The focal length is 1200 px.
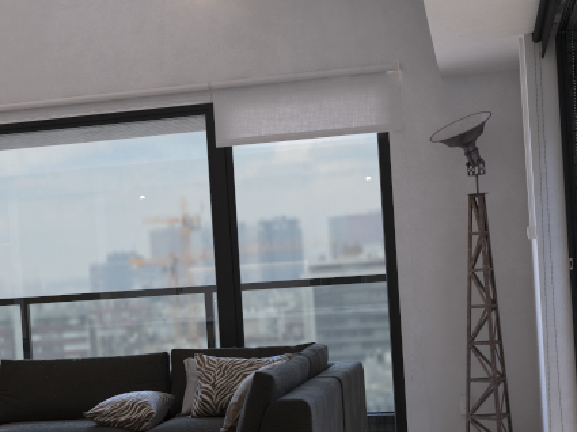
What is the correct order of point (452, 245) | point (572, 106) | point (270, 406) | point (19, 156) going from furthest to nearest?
point (19, 156) → point (452, 245) → point (572, 106) → point (270, 406)

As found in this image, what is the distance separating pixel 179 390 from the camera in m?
6.19

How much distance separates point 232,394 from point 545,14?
88.5 inches

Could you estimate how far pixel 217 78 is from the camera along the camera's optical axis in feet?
22.2

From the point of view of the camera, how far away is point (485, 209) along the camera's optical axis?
20.6ft

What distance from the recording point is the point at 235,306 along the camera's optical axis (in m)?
6.76

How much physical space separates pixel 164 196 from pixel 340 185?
1.00 m

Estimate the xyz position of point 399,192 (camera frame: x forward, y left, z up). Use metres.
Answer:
(6.58, -0.59, 0.12)

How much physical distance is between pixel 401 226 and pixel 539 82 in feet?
4.39

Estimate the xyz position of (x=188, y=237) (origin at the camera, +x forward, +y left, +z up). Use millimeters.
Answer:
(6838, 573, -120)

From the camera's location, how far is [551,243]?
18.0 feet

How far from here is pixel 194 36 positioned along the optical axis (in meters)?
6.80

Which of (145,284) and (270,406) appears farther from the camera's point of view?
(145,284)

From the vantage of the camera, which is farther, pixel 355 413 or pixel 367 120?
pixel 367 120

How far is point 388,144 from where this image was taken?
6651 millimetres

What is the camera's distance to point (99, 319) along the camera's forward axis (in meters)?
6.90

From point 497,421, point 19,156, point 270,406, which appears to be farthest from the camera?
point 19,156

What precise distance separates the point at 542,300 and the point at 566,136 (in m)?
0.74

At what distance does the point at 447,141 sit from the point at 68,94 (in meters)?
2.21

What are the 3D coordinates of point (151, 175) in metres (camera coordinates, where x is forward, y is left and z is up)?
(6.89, 0.79, 0.23)

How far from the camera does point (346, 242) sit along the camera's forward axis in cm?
670

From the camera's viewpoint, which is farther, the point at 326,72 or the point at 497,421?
the point at 326,72

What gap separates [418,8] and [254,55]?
92cm
